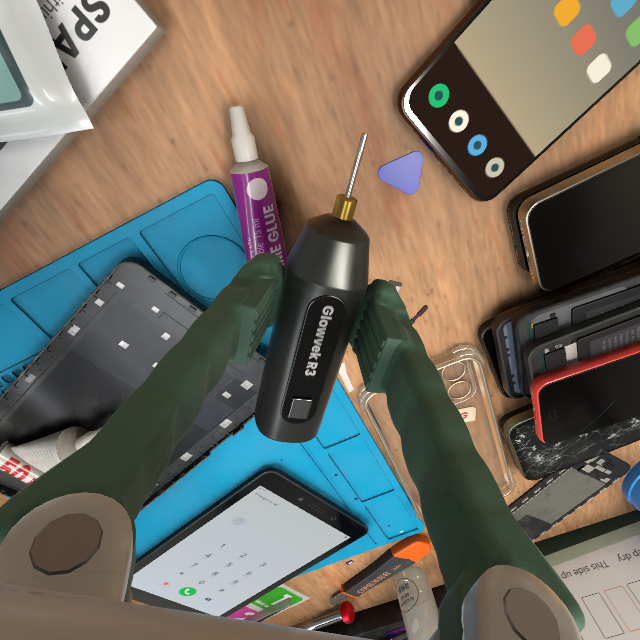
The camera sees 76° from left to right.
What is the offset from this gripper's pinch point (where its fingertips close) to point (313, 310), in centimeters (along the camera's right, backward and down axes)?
(-0.2, 2.2, 0.4)

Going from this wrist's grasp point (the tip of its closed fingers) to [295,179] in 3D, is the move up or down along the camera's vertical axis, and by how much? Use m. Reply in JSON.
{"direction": "up", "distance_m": 0.062}

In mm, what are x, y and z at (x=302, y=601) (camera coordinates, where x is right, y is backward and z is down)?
(-18, -424, 292)

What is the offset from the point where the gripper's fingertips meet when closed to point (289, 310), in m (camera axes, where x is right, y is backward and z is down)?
(-0.011, 0.017, 0.004)

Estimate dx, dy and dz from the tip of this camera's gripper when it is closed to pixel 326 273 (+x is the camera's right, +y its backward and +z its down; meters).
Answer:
(0.003, 0.027, -0.009)

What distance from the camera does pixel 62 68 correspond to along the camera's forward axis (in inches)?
5.89

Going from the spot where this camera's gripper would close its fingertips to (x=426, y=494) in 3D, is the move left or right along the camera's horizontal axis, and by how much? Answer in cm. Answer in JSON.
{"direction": "right", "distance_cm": 2.9}

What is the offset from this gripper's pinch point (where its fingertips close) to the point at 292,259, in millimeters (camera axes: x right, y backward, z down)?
(-10, 20, -15)

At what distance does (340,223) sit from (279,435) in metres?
0.101

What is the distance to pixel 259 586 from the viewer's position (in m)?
0.383

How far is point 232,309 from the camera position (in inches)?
5.32

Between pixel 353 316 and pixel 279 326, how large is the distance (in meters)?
0.030

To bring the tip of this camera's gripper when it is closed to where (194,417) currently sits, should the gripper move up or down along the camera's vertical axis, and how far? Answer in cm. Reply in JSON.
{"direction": "down", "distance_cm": 3.5}

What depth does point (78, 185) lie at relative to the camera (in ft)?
0.641

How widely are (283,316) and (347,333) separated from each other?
0.027 m

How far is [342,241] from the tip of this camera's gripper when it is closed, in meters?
0.037

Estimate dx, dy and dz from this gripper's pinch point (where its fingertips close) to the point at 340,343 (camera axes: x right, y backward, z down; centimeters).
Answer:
(0.9, 0.9, 1.7)

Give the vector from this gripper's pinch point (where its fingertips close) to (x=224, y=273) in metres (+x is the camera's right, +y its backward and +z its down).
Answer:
(-0.052, -0.048, -0.018)

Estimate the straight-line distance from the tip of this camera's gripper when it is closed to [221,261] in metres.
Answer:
0.073

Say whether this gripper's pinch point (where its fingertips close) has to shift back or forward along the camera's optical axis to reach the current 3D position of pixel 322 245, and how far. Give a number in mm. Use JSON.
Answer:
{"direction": "back", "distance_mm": 30}
